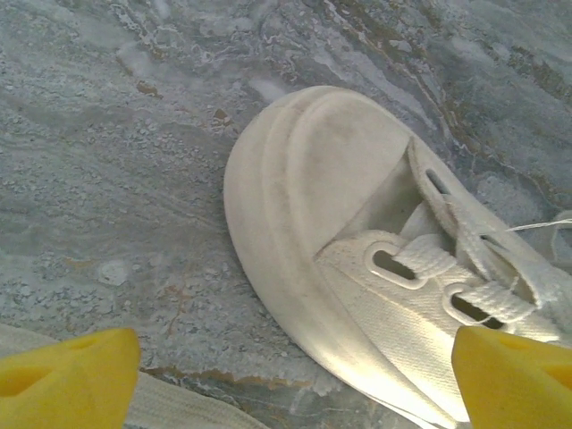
<question>Report the depth value at pixel (41, 121). (Unit: cm)</question>
<answer>~14 cm.</answer>
<question>nearer the camera? pixel (492, 152) or pixel (151, 302)</question>
<answer>Pixel (151, 302).</answer>
<question>what is distance of pixel (45, 170) to the camera
(Unit: cm)</question>
<answer>~14 cm.</answer>
<question>Tell me the distance from the camera to pixel (198, 339). (Unit: cm)</question>
<answer>~14 cm.</answer>
<question>which one closer to camera, pixel (138, 26) or pixel (487, 138)?</question>
<answer>Pixel (138, 26).</answer>
